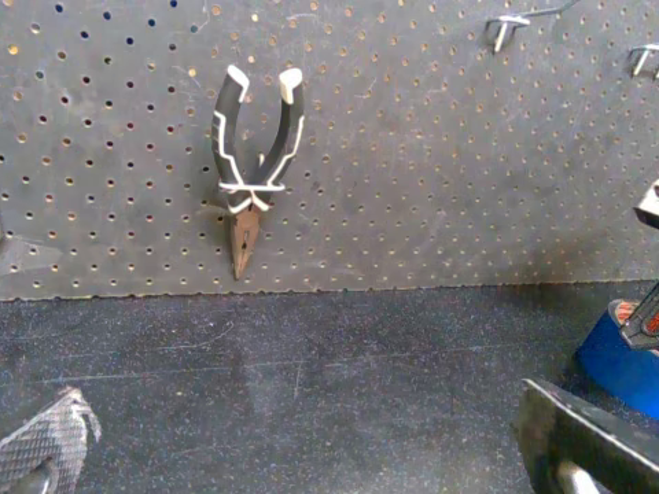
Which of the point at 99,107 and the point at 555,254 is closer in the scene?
the point at 99,107

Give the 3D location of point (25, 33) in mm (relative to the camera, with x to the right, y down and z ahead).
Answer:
(-177, -124, 242)

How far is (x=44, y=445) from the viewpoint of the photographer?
0.075 metres

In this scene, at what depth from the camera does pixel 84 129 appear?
0.274 metres

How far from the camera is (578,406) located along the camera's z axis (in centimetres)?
8.6

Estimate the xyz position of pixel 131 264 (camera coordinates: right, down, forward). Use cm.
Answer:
(-14.9, 1.3, 32.2)

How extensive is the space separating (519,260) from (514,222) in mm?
46

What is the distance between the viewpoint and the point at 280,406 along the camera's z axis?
0.910 feet

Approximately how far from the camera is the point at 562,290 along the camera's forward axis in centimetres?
49.5

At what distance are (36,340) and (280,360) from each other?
16.3 centimetres

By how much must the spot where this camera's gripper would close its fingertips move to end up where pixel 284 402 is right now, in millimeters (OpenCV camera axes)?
(-20, 63, 185)

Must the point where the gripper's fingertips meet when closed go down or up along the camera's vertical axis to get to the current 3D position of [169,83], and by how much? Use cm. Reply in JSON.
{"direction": "up", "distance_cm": 14.3}

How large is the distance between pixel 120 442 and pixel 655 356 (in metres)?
0.366

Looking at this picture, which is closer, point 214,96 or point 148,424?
point 148,424

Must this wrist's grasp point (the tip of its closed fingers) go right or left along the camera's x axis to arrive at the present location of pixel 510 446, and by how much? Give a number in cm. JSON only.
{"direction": "right", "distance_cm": 12.4}

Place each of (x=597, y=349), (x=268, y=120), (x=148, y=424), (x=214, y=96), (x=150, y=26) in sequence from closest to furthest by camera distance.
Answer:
(x=148, y=424) < (x=150, y=26) < (x=214, y=96) < (x=268, y=120) < (x=597, y=349)

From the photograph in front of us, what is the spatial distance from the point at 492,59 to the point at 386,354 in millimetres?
247

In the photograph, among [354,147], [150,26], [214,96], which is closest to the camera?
[150,26]

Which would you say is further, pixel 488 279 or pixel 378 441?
pixel 488 279

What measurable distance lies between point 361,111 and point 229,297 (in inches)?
7.03

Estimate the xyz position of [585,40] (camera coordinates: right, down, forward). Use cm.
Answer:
(21.3, -17.3, 39.1)

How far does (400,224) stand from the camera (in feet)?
1.303

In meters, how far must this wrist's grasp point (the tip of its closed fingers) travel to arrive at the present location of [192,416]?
0.187

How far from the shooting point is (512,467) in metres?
0.282

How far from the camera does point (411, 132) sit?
364 millimetres

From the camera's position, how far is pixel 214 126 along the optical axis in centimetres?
26.9

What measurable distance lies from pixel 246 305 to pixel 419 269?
0.554 ft
